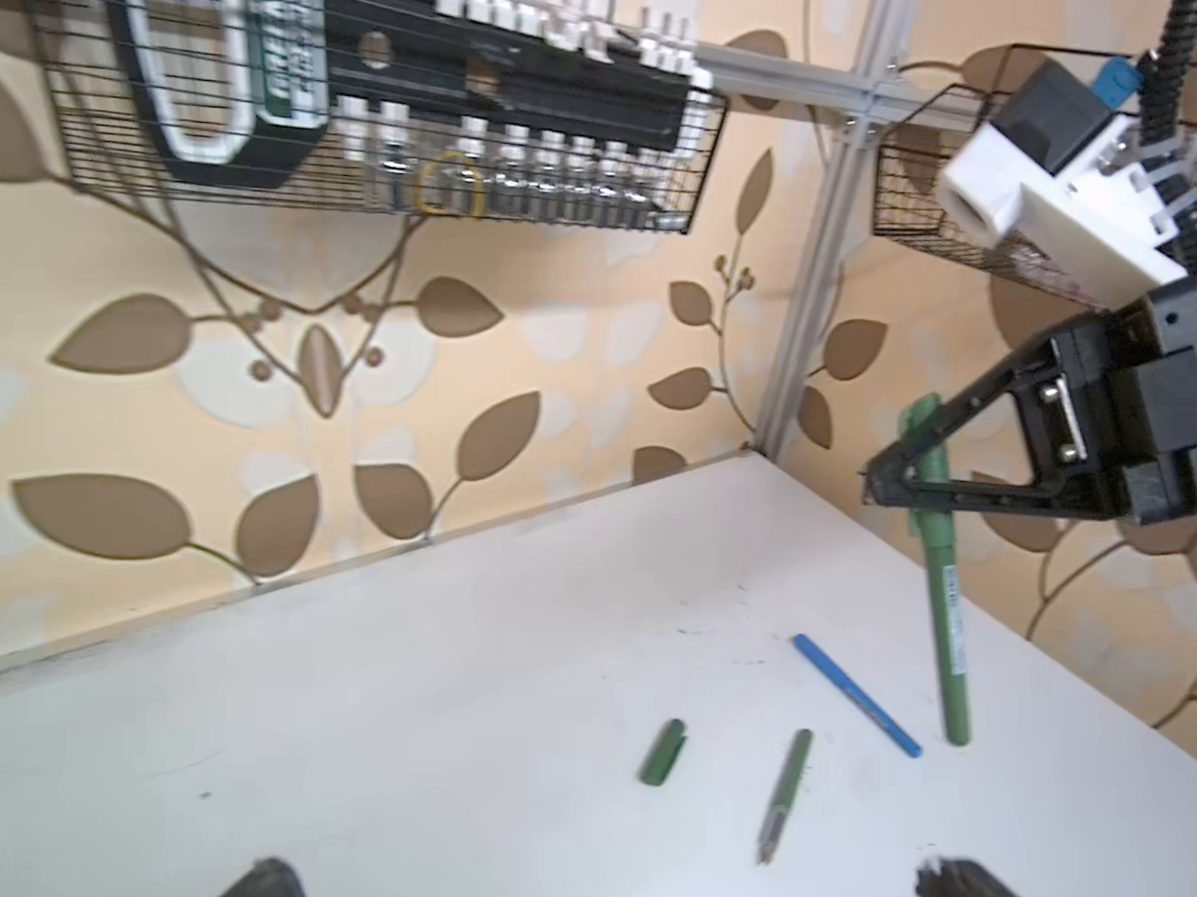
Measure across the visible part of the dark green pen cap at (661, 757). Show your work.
Real size ≈ 5.2 cm
Edge pixels: (648, 784), (680, 721)
Size in the image = sqrt((680 - 648)^2 + (784 - 721)^2) = 71 px
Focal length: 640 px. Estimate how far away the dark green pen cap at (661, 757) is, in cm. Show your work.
Depth = focal length * real size / size in the image = 640 * 5.2 / 71 = 46.9 cm
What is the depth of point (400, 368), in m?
0.572
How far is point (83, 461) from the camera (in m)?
0.466
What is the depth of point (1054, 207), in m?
0.219
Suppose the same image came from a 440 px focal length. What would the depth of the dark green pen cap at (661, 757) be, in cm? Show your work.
Depth = focal length * real size / size in the image = 440 * 5.2 / 71 = 32.2 cm
